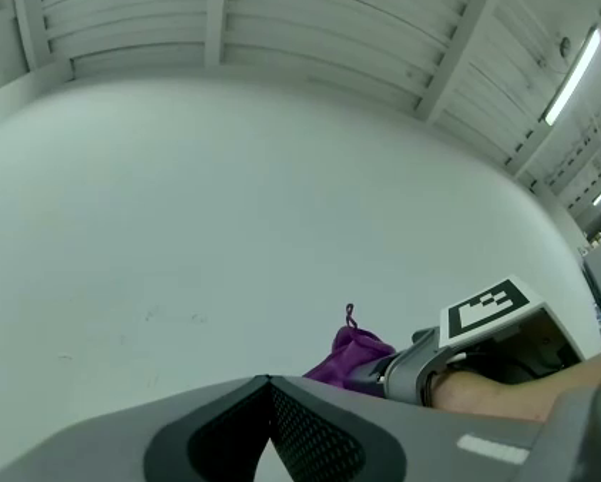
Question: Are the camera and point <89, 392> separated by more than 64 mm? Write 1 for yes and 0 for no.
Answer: 1

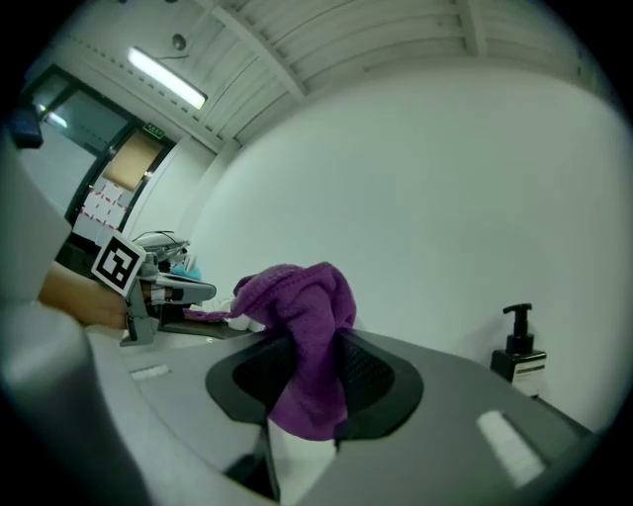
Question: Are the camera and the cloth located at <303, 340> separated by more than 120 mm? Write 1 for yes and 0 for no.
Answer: 0

